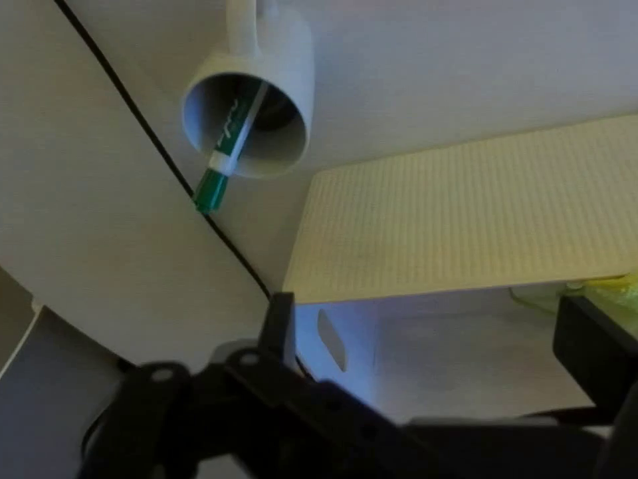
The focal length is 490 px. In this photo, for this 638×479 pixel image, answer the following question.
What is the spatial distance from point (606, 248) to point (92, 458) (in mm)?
319

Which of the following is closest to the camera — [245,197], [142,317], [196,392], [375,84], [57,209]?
[196,392]

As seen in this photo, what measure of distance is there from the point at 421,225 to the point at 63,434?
3.007ft

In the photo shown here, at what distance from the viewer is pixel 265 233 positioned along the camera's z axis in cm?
55.7

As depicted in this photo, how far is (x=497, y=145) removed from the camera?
411 millimetres

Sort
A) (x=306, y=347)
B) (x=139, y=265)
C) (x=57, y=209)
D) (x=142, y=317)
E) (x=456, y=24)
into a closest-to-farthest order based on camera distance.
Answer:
(x=456, y=24) < (x=306, y=347) < (x=57, y=209) < (x=139, y=265) < (x=142, y=317)

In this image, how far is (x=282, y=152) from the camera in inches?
13.28

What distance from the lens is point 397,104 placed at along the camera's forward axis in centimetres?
40.5

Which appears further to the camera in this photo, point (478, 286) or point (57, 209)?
point (57, 209)

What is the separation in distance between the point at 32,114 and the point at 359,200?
0.322 m

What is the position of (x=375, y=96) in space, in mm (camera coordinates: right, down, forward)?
(47, -118, 402)

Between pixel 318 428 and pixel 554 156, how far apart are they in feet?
1.203

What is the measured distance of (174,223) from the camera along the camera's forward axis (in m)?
0.569

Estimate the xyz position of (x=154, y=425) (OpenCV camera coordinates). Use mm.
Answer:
(-31, 35, 93)

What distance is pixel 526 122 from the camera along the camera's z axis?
0.402 metres

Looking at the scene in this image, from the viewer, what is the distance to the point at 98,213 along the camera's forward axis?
0.575 m

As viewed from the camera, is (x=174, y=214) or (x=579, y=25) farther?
(x=174, y=214)

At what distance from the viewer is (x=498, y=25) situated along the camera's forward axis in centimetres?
34.4

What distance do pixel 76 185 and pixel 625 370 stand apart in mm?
549

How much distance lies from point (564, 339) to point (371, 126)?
30.4 centimetres

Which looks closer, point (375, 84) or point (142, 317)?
point (375, 84)

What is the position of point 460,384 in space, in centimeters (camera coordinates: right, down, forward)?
(16.7, 17.1, 56.9)

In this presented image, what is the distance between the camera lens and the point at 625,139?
37.5 cm
